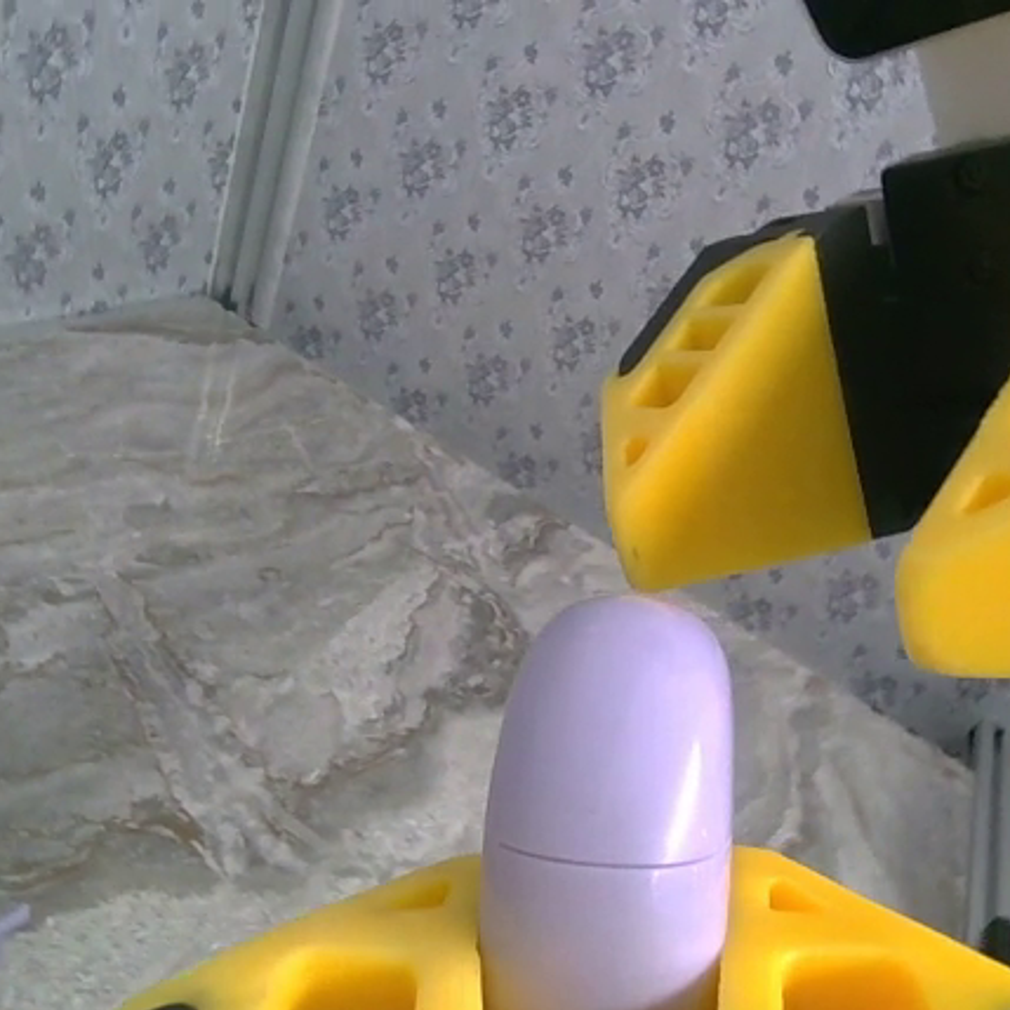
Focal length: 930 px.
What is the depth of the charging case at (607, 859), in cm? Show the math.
Real size: about 1.9 cm
Edge pixels: (484, 851), (728, 868)
Size in the image = sqrt((728 - 484)^2 + (868 - 851)^2) = 245 px
Distance = focal length * real size / size in the image = 930 * 1.9 / 245 = 7.2 cm
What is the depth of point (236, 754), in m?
0.42
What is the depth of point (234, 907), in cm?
36.0
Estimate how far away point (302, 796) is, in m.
0.41
